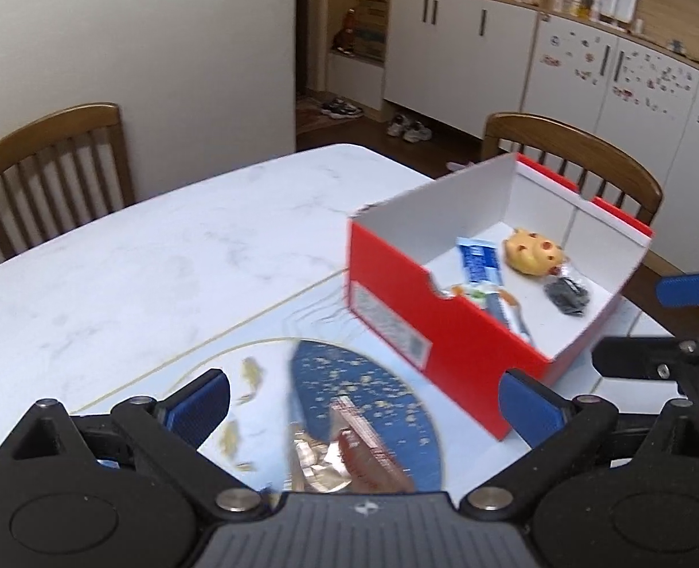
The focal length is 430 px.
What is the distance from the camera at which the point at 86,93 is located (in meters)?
0.90

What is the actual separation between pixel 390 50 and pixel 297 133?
0.81m

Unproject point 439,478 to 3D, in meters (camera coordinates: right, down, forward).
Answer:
(0.070, 0.153, 0.309)

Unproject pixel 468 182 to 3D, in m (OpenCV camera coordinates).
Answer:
(0.136, -0.116, 0.470)

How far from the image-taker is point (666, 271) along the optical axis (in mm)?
1655

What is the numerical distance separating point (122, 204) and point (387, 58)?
2039 millimetres

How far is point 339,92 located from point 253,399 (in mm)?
3061

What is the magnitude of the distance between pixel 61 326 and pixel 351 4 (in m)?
3.07

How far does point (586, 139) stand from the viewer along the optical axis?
81.6 cm

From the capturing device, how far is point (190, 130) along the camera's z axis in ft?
3.89

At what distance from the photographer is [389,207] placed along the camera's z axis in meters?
0.40

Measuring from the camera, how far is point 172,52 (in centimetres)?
100.2

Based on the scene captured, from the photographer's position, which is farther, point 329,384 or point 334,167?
point 334,167

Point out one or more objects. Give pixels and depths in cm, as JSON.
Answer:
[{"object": "red box", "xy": [443, 330], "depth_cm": 33.4}, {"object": "foil packet", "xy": [363, 454], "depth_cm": 28.2}]

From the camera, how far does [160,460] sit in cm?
7.1

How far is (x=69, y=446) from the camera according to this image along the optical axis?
71mm

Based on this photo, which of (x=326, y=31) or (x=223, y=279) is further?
(x=326, y=31)

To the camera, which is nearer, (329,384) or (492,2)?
(329,384)
